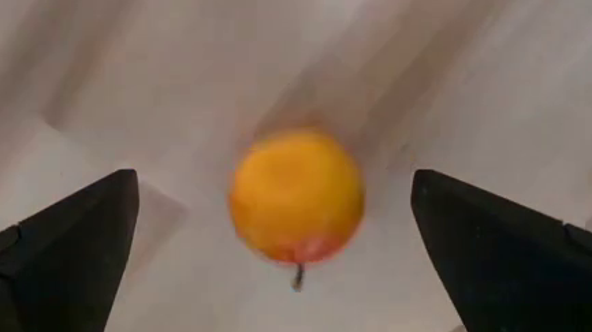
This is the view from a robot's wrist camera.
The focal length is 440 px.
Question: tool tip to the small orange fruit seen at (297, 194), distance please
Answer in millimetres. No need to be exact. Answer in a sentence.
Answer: The small orange fruit seen at (297, 194) sits 17 millimetres from the gripper's fingertips.

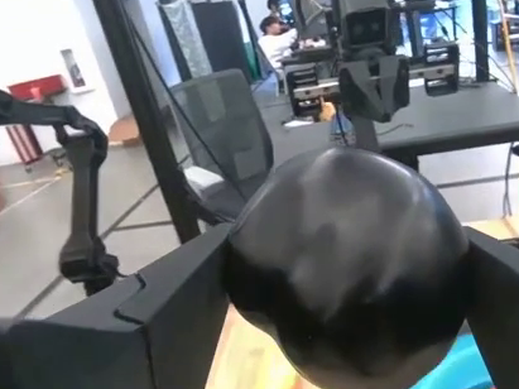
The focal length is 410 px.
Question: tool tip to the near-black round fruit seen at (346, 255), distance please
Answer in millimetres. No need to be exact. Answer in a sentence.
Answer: The near-black round fruit seen at (346, 255) sits 31 millimetres from the gripper's fingertips.

